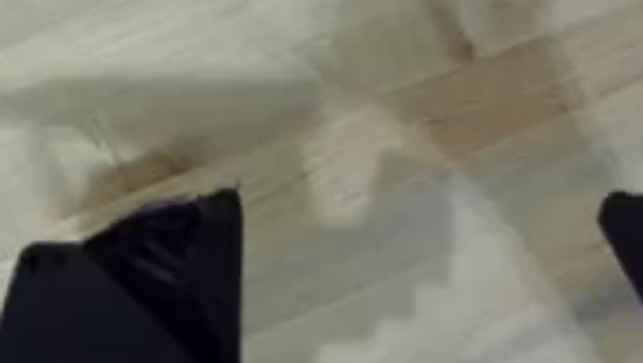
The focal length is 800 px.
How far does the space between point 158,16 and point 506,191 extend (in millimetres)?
210

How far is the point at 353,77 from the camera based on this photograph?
0.428 metres

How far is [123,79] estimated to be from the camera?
1.308 ft

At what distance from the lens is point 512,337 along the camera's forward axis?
1.475 feet

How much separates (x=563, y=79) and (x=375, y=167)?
119 millimetres

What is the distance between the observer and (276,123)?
0.418m

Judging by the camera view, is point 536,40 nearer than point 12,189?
No

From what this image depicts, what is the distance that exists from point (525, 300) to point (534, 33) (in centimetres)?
14.7

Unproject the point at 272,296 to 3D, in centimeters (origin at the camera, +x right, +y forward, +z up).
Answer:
(-2.6, 41.7, -6.0)

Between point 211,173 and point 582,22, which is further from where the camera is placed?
point 582,22

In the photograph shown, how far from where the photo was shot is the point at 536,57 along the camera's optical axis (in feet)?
1.484

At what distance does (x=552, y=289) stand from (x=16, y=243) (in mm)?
287

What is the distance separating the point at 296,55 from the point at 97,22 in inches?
4.13

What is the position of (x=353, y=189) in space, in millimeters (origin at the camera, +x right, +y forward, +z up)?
(16, 428, -4)

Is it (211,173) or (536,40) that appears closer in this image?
(211,173)

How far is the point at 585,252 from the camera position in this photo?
0.459 metres

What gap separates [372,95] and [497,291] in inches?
5.00

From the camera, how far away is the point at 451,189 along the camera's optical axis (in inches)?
17.36

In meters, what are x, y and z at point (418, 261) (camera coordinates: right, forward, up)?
(0.051, 0.437, -0.043)

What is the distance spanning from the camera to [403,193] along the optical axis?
0.435m

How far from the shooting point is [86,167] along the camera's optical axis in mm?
395
